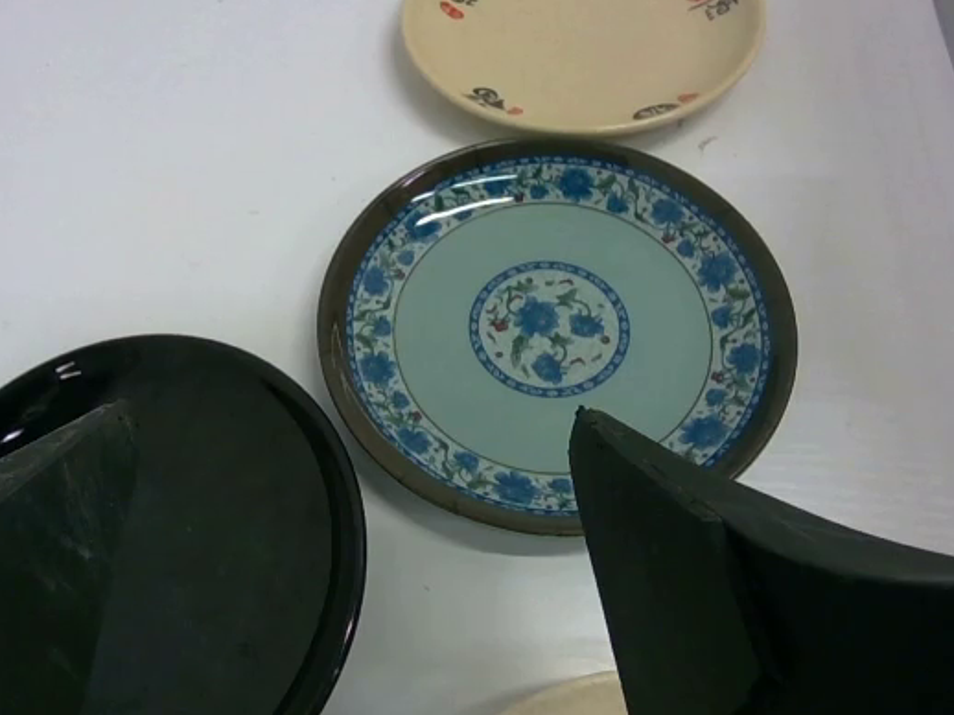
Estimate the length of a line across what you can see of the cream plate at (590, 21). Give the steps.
Real size ≈ 15.4 cm
Edge pixels: (404, 11), (763, 29)
Size in pixels = √((763 - 404)² + (29 - 11)²) = 359 px
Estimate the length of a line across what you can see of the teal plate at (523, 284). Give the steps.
Real size ≈ 15.0 cm
Edge pixels: (339, 410), (766, 249)
Size in pixels = √((766 - 339)² + (410 - 249)²) = 456 px
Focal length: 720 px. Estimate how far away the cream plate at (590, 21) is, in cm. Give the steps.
Depth = focal length × real size / size in pixels = 720 × 15.4 / 359 = 30.9 cm
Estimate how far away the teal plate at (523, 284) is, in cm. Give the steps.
Depth = focal length × real size / size in pixels = 720 × 15.0 / 456 = 23.7 cm
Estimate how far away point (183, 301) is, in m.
0.268
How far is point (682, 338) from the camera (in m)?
0.237
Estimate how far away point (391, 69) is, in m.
0.324
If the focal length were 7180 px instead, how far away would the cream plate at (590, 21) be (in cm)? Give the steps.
Depth = focal length × real size / size in pixels = 7180 × 15.4 / 359 = 308.0 cm
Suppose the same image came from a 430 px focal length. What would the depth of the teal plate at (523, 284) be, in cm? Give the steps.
Depth = focal length × real size / size in pixels = 430 × 15.0 / 456 = 14.1 cm
